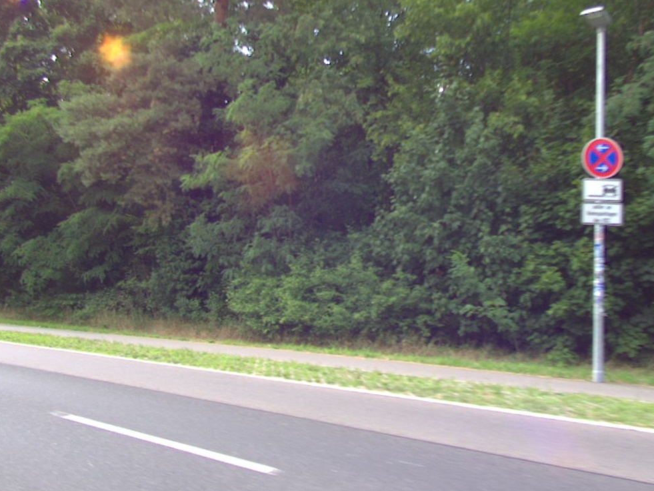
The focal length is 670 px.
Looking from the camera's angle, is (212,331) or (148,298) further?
(148,298)

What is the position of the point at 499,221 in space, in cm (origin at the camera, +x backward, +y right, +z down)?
(-1461, 377, -50)

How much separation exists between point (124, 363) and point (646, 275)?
31.4ft

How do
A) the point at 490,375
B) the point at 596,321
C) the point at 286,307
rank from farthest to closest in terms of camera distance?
the point at 286,307 → the point at 596,321 → the point at 490,375

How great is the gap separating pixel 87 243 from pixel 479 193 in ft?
49.5

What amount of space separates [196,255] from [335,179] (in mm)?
4829

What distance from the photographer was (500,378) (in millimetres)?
10028

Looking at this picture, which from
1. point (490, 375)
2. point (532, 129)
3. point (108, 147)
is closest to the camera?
point (490, 375)

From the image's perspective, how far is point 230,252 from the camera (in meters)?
18.7

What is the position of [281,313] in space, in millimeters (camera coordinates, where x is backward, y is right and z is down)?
(-16807, -1172, 1675)

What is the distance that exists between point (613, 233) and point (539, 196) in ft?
5.25

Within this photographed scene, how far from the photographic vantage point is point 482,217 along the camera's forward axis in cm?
1405

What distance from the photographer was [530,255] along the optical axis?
1323 cm

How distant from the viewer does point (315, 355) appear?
527 inches

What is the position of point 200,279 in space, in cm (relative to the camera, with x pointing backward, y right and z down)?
(-2017, -386, 99)

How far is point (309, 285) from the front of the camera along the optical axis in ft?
53.3

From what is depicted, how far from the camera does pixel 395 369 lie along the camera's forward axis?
1092 centimetres

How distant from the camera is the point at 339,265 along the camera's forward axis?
17.1 meters

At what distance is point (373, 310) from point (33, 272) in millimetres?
15190

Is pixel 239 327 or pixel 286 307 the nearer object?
pixel 286 307

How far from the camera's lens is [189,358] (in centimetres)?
1162

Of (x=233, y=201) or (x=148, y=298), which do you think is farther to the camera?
(x=148, y=298)

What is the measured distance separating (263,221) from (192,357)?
20.0ft
